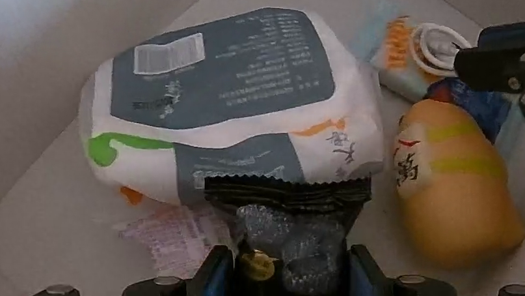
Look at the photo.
How long would the white printed snack packet at (262, 90) be if I held it up to a ruler?
Options: 24cm | 3cm | 6cm | 12cm
Answer: 12cm
